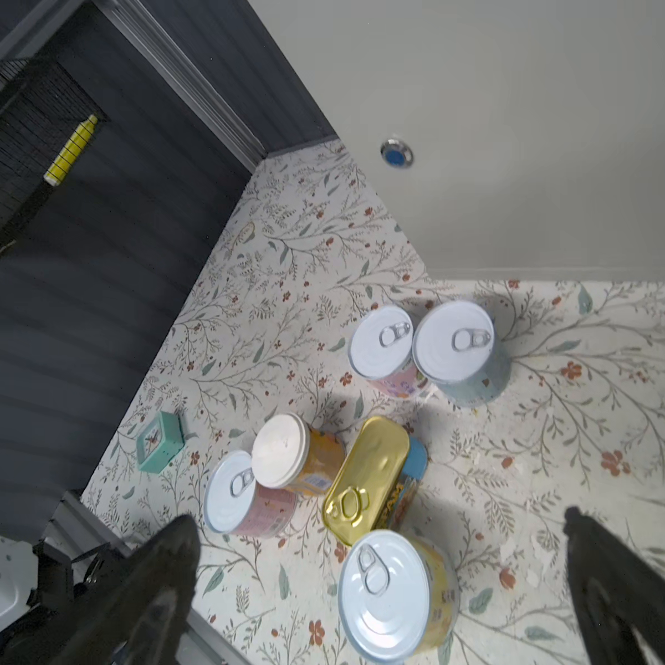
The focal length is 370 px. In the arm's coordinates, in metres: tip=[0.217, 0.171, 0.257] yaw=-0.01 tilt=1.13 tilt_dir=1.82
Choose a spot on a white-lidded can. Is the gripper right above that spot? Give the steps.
White-lidded can: at (398, 587)
Where the gripper would land: (540, 572)
Error right in the image ≈ -0.088 m
Error up in the image ≈ -0.008 m
Image right, in the arm's axes = (cos(yaw), sin(yaw)) = (cos(-0.01), sin(-0.01)) = (1.000, -0.010)
Image up, in the arm's axes = (-sin(yaw), cos(yaw)) = (0.010, 1.000)
Move = error right * image right + error up * image up = -0.088 * (1.000, -0.010) + (-0.008) * (0.010, 1.000) = (-0.088, -0.007) m
Goal = tip + move = (0.217, 0.171) + (-0.088, -0.007) = (0.129, 0.164) m
Distance to move = sqrt((-0.088)^2 + (-0.007)^2) = 0.088 m
Lined up (within 0.02 m)? 0.088 >= 0.02, so no
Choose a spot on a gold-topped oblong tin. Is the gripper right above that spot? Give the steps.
Gold-topped oblong tin: at (361, 488)
Where the gripper would land: (540, 572)
Error right in the image ≈ -0.128 m
Error up in the image ≈ 0.061 m
Image right, in the arm's axes = (cos(yaw), sin(yaw)) = (cos(-0.01), sin(-0.01)) = (1.000, -0.010)
Image up, in the arm's axes = (-sin(yaw), cos(yaw)) = (0.010, 1.000)
Move = error right * image right + error up * image up = -0.128 * (1.000, -0.010) + 0.061 * (0.010, 1.000) = (-0.127, 0.062) m
Goal = tip + move = (0.217, 0.171) + (-0.127, 0.062) = (0.090, 0.233) m
Distance to move = sqrt((-0.127)^2 + 0.062^2) = 0.141 m
Lined up (within 0.02 m)? 0.141 >= 0.02, so no
